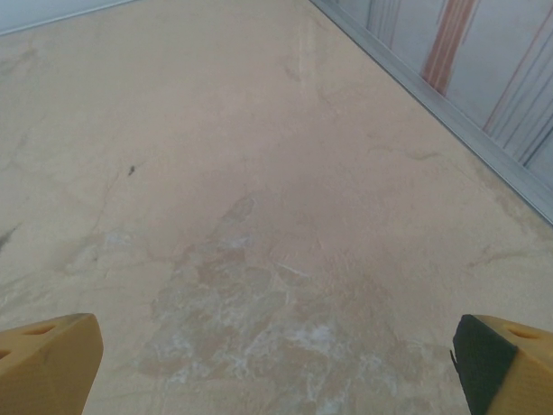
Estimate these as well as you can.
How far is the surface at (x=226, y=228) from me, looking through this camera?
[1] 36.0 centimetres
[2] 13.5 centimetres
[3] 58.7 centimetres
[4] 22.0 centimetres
[4]
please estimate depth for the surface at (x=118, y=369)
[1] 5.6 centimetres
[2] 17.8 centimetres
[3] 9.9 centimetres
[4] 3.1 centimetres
[2]
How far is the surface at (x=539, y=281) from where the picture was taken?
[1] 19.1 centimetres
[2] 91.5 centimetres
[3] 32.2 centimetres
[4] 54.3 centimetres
[1]
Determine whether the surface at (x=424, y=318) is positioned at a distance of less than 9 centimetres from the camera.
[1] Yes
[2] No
[2]
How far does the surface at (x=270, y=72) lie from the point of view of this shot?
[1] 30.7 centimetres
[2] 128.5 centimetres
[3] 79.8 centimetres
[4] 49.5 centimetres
[1]
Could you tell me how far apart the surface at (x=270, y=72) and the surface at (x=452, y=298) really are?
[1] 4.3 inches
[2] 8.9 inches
[2]
